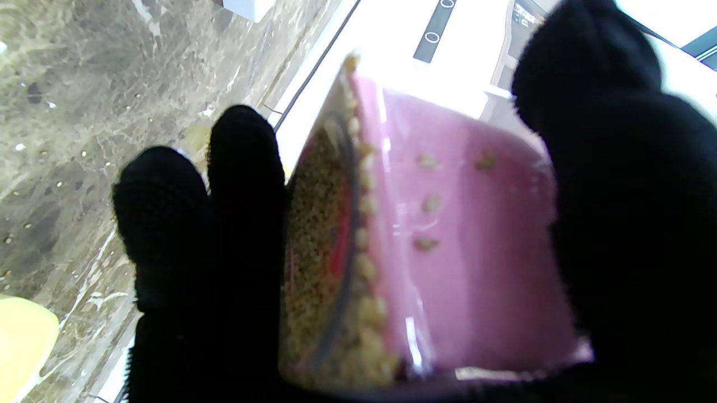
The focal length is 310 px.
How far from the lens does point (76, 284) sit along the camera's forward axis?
0.784 ft

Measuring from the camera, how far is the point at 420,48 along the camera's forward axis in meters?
0.63

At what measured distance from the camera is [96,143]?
0.19 metres

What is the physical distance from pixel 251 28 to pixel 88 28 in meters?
0.19

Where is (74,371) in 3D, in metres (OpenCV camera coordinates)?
(-0.274, 0.172, 0.302)

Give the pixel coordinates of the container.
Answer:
(459, 235)

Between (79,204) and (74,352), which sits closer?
(79,204)

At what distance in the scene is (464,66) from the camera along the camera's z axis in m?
0.63

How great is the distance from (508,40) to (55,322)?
0.84 metres

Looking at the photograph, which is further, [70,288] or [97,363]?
[97,363]

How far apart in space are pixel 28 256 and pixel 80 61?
0.12 meters

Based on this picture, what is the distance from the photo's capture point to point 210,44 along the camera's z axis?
26.0 cm

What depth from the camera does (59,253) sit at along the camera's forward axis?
8.08 inches

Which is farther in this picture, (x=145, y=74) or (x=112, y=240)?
(x=112, y=240)

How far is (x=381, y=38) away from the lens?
644mm

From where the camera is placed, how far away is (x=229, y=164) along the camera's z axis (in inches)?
3.65

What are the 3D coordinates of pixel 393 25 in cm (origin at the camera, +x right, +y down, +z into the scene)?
(9.8, -37.9, 66.0)

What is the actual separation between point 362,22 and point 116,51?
60.3 centimetres
